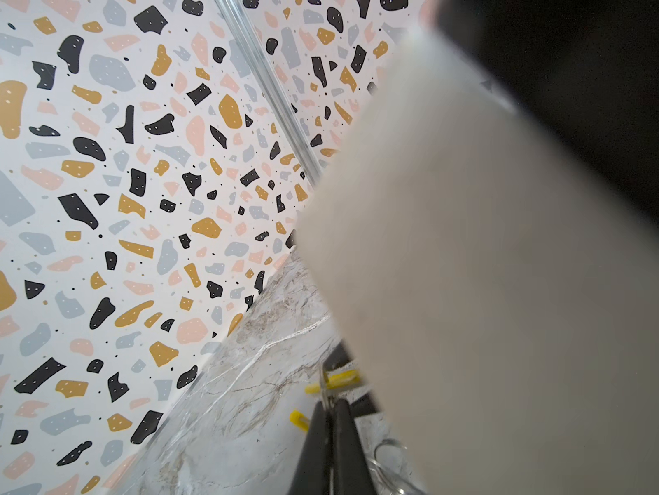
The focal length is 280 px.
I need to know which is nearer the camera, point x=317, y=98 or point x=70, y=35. Point x=70, y=35.
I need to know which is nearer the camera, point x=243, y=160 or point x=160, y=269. Point x=160, y=269.
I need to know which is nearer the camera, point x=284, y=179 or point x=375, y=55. Point x=375, y=55.
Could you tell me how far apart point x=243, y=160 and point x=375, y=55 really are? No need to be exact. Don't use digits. Three hundred fifty-four millimetres.
